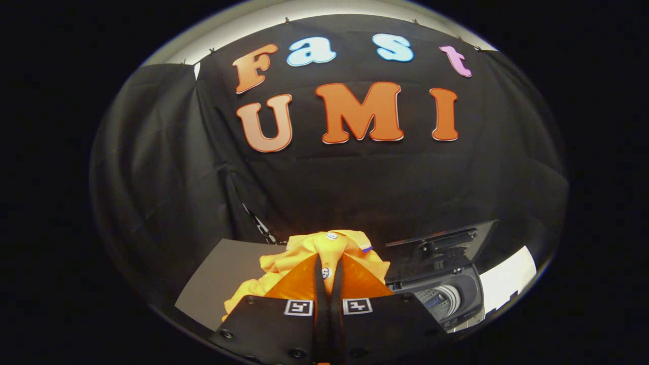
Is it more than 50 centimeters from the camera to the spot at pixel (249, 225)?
yes
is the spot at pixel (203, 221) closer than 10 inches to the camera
no
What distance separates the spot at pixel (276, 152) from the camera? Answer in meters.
0.772 meters
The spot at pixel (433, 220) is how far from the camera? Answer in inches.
34.0 inches
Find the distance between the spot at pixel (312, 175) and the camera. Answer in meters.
0.816 meters
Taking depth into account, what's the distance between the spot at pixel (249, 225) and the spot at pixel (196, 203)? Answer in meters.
0.416 meters
